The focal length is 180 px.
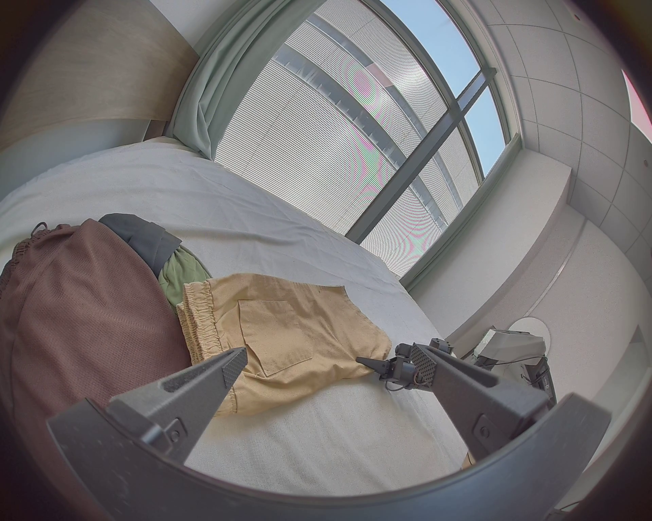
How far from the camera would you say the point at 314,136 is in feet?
3.270

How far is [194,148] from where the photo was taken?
693 mm

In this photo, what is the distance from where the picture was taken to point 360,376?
34.1cm

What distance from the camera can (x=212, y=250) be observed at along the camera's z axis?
34.9 centimetres

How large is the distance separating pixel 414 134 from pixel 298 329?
1.696m

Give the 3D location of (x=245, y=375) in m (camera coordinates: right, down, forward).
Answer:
(-0.096, 0.137, 0.175)

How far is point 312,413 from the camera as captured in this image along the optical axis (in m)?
0.220

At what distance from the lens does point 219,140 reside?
0.783 meters

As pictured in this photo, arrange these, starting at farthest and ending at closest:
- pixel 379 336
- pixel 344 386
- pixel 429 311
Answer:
pixel 429 311
pixel 379 336
pixel 344 386

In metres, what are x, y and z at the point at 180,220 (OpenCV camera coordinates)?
(-0.339, -0.095, 0.333)

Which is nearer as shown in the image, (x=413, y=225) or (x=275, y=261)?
(x=275, y=261)

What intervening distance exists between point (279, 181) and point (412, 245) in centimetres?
152.2

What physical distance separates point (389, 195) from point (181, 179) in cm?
142.8

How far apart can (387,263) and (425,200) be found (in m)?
0.778

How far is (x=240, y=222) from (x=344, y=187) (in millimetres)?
1002

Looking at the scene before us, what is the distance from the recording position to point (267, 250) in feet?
1.633

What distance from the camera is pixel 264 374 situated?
19.1 cm

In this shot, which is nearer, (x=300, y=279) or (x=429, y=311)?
(x=300, y=279)

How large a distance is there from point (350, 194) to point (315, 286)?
1.126 m

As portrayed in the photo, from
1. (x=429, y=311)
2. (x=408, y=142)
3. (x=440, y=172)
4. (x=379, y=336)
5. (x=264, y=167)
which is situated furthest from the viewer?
(x=429, y=311)

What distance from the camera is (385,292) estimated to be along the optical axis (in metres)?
0.929

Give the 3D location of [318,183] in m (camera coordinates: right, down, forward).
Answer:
(-0.052, -0.562, 1.215)

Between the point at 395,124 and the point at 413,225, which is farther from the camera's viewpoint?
the point at 413,225
